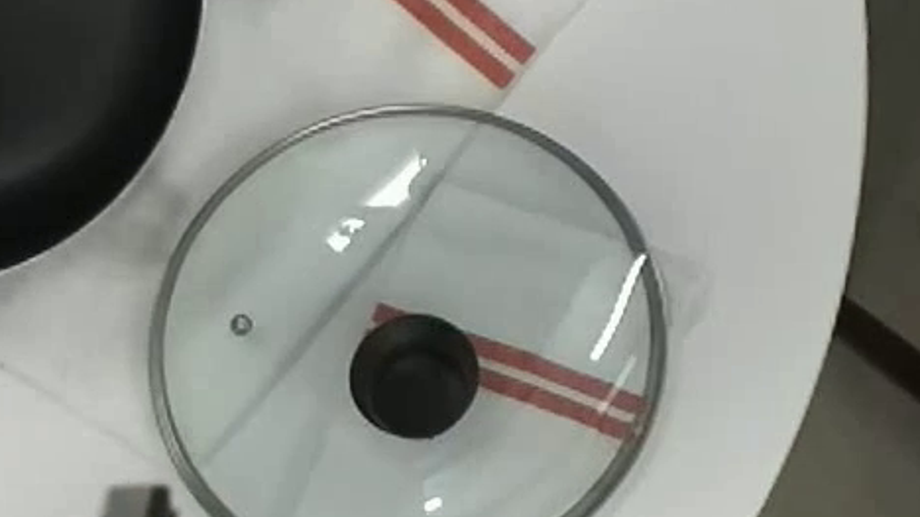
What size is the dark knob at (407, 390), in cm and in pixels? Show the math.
Physical span ≈ 6.0 cm
Edge pixels: (391, 433), (437, 318)
Apparent span = √((437 − 391)² + (433 − 318)²) = 124 px
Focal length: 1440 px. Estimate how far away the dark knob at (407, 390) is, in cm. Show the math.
Depth = focal length × physical span / apparent span = 1440 × 6.0 / 124 = 69.7 cm
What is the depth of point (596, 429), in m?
0.72
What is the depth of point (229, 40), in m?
0.66
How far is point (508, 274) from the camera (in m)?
0.69
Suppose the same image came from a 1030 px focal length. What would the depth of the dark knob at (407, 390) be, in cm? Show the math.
Depth = focal length × physical span / apparent span = 1030 × 6.0 / 124 = 49.8 cm
